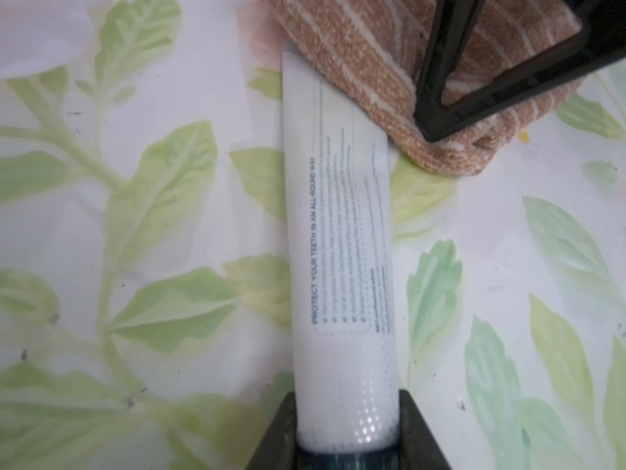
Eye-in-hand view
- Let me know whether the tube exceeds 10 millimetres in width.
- yes
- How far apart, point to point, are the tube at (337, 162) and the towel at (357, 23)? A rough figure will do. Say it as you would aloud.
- fifty-four millimetres
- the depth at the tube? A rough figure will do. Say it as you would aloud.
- one hundred fifteen millimetres
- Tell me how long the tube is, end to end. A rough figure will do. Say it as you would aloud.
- one hundred twenty-one millimetres
